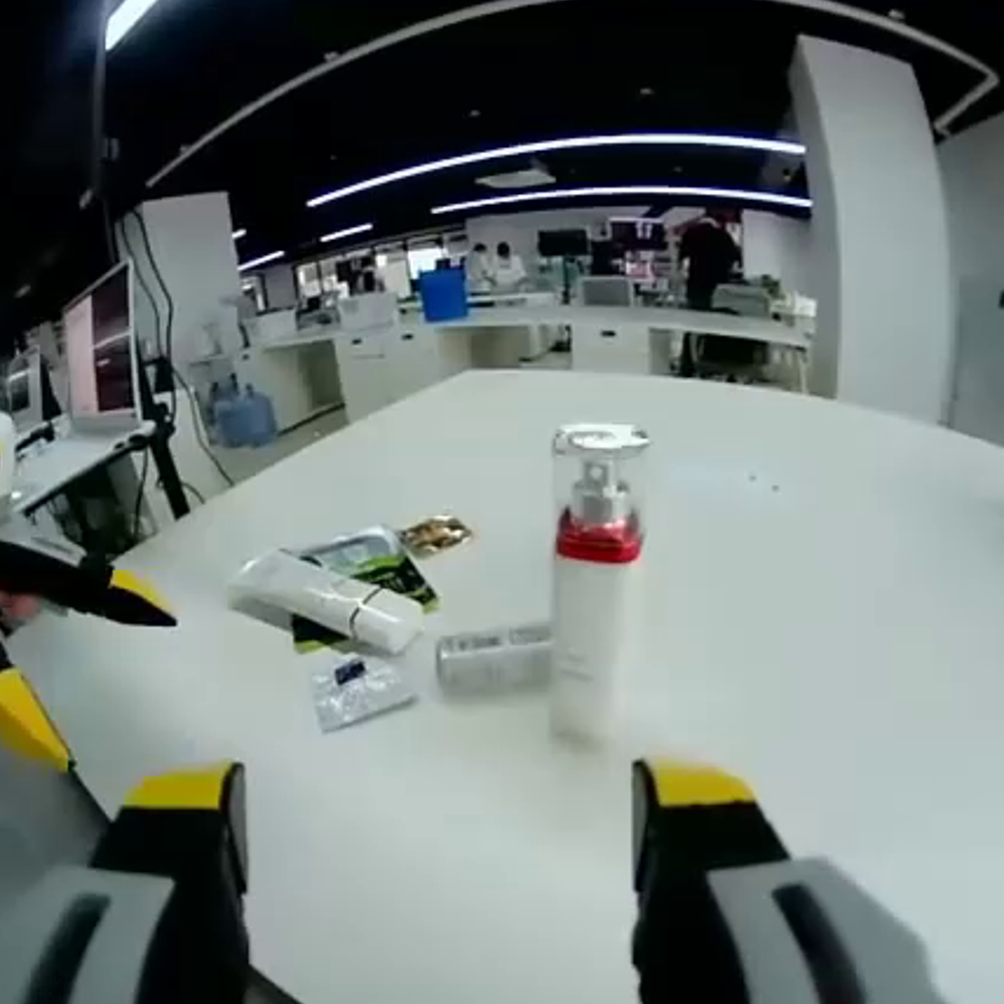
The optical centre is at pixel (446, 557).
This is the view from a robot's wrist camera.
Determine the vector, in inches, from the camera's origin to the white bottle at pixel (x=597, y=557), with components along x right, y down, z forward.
(2.5, 0.2, 7.7)
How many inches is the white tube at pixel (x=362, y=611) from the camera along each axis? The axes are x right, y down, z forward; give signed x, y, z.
(-2.1, 1.8, 13.5)
